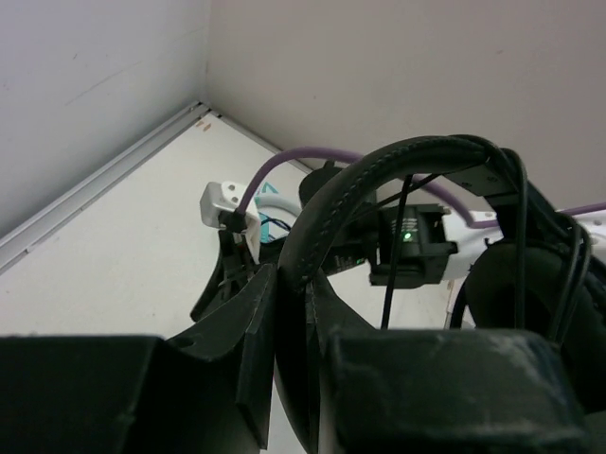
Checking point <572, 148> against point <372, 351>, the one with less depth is point <372, 351>.
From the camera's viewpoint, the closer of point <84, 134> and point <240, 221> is point <240, 221>.
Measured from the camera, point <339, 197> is 12.7 cm away.
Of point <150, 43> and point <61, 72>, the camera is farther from point <150, 43>.
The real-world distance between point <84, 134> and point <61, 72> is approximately 13.2 cm.
